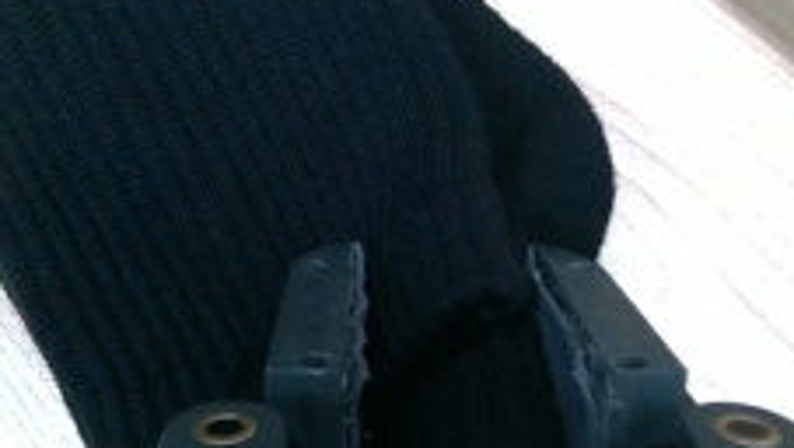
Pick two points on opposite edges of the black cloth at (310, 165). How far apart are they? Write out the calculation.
Actual span ≈ 7.7 cm
Edge pixels: (34, 330), (521, 41)
Span in pixels = √((521 - 34)² + (330 - 41)²) = 566 px
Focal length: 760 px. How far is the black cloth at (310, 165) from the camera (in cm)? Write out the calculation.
Distance from the camera = focal length · actual span / span in pixels = 760 · 7.7 / 566 = 10.3 cm
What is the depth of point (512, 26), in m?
0.12
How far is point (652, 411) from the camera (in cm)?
6.9
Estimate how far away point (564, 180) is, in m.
0.10
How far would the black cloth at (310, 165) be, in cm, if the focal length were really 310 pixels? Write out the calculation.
Distance from the camera = focal length · actual span / span in pixels = 310 · 7.7 / 566 = 4.2 cm
